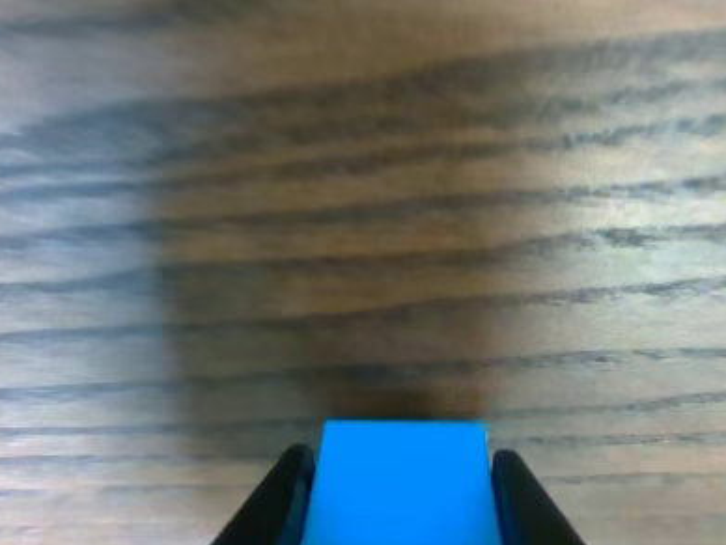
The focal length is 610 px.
Need depth of the blue cube at 402,510 from the camera. No need to be exact. Answer in a sentence. Answer: I'd say 8cm.
How much distance separates the camera from the point at 572,273? No need to be exact. Answer in a sentence. Answer: That's 9cm.
Guess how far the point at 320,413 is from the lens. No need to be exact. Tell me briefly. Answer: Maybe 11cm.
Depth of the point at 167,142 from the viewer? No need to be exact. Answer in a sentence. Answer: The point at 167,142 sits about 9cm away.
Depth estimate for the point at 32,493, please. No need to be exact. Tell me briefly. Answer: 12cm or so.
What's the z-distance of the point at 107,200 from the camera? No need to be exact. Answer in a sentence. Answer: That's 9cm.
